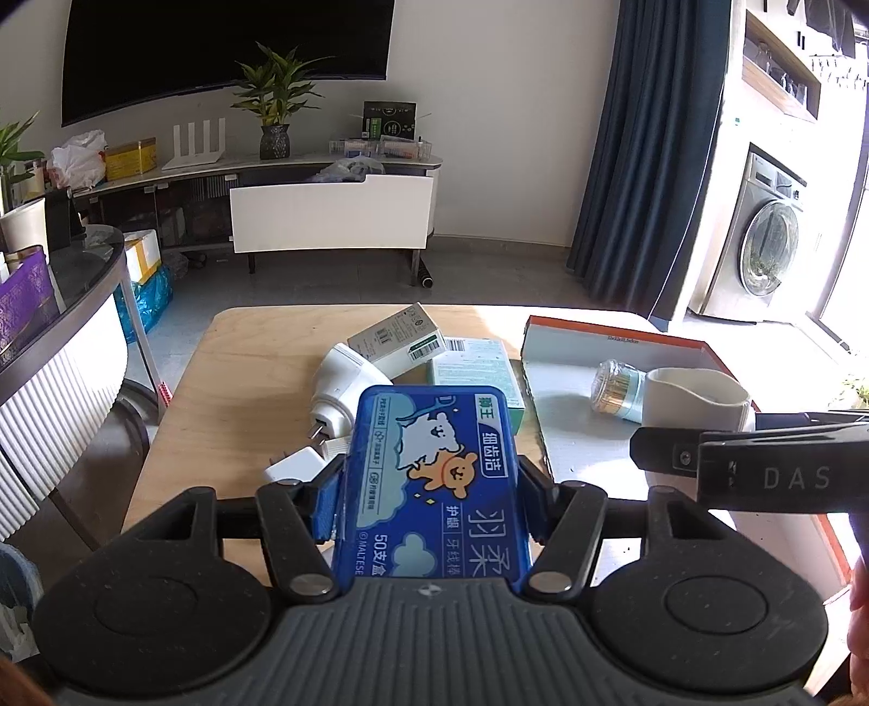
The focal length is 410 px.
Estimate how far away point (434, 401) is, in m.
0.142
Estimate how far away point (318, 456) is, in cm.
24.5
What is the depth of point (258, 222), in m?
1.014
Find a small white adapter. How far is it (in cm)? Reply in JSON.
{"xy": [345, 373], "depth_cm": 27.4}
